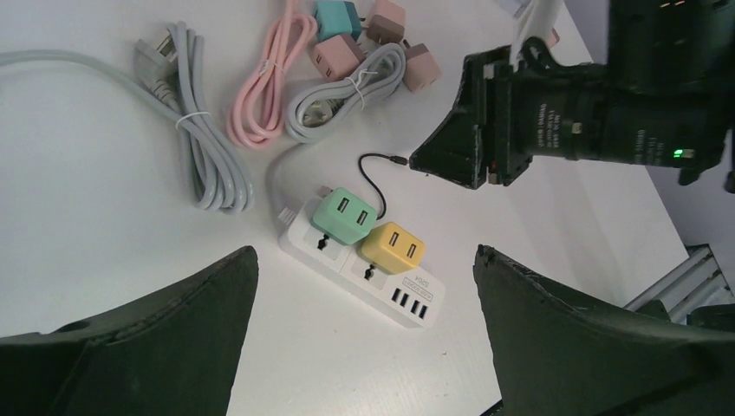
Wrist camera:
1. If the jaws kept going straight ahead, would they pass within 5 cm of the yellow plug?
Nope
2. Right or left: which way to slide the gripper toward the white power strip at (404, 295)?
Right
